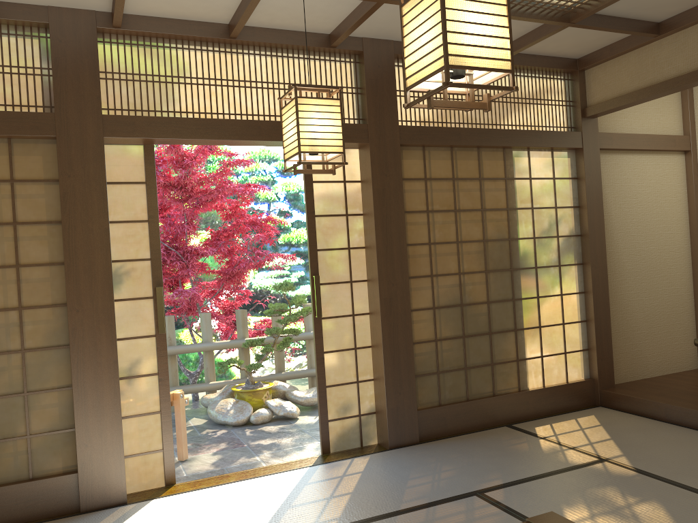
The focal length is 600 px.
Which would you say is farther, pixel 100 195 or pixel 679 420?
pixel 679 420

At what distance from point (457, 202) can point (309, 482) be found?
93.3 inches

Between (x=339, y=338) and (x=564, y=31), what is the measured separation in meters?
2.84

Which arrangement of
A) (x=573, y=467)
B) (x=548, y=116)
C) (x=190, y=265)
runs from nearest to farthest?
(x=573, y=467) < (x=548, y=116) < (x=190, y=265)

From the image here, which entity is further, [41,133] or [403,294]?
[403,294]

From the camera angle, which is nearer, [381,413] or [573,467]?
[573,467]

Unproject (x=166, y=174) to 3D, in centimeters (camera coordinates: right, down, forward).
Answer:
(-189, -90, 626)

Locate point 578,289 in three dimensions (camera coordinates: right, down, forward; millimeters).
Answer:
(1995, 246, 5258)

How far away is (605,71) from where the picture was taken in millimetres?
5026

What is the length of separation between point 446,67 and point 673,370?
5202 millimetres

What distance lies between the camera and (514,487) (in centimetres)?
350

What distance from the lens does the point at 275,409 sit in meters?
5.78

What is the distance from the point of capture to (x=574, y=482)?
3528 mm

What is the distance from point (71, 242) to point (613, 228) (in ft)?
14.5

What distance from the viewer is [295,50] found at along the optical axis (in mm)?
4267

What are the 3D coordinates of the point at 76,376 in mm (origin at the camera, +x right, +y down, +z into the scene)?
(-1606, 677, 3566)

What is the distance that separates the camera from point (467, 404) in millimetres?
4708

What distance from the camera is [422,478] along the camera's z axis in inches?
148

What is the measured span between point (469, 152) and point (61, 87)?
2950 millimetres

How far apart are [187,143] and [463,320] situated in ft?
8.05

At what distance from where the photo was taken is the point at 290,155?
2750 millimetres

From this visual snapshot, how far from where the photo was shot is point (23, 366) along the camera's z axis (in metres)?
3.53

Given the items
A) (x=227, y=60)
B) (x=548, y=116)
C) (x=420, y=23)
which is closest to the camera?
(x=420, y=23)
